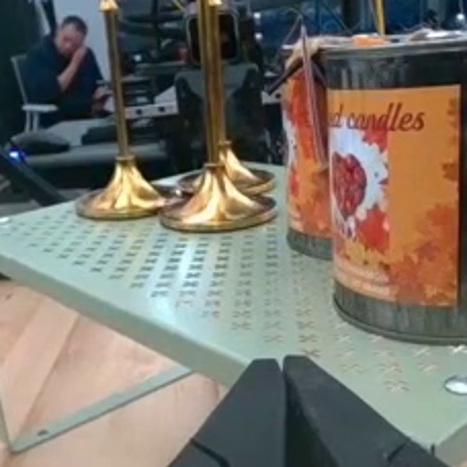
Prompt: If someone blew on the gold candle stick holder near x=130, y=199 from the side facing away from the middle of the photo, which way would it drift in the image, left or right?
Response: Right

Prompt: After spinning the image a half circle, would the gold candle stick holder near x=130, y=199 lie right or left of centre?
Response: Right

